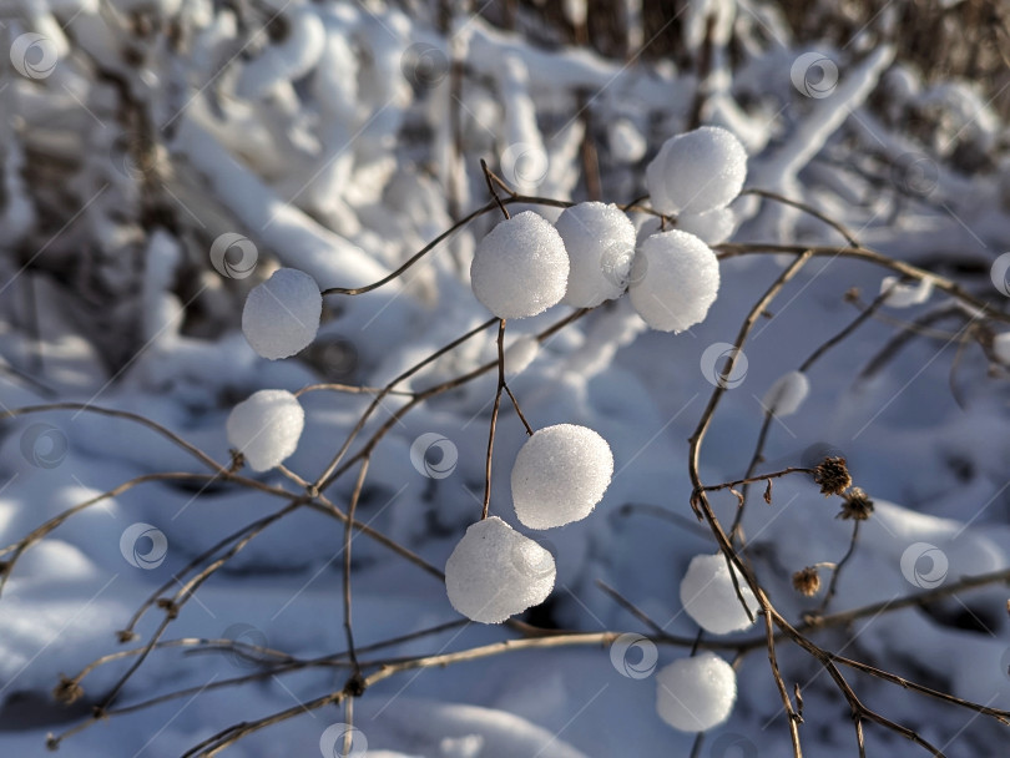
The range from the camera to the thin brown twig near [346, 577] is 28.3 centimetres.
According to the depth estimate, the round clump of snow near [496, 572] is 21.6 centimetres from the camera.
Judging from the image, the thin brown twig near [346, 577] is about 6.9 centimetres long.
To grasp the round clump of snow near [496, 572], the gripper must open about 2.2 centimetres.
